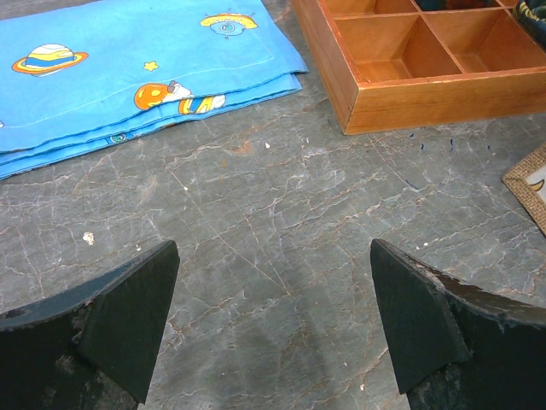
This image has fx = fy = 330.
[request] I want to know how far pixel x=509, y=212 is from the camera. Report lengths in centimeters.
[reply] 24.4
[request] Give me the range from the camera to pixel x=506, y=100. Report lengths in centimeters.
[reply] 27.7
[request] What distance is pixel x=165, y=392 from the camera at (centimeters)?
[reply] 17.4
[request] Compute the depth of pixel x=318, y=318 in camera coordinates. Report lengths in centimeters.
[reply] 19.8
[request] How far away does pixel x=258, y=241 sit from the point where this was shot (centimeters)?
[reply] 22.2
[request] Quick one: depth of pixel x=269, y=120 (centimeters)?
[reply] 27.8
[request] For this image, determine the depth of pixel x=65, y=82. Report lengths in centimeters.
[reply] 27.8
[request] What's the as-the-crow-flies distance from pixel x=318, y=318 to pixel x=509, y=212 (centimeters)?
[reply] 16.7
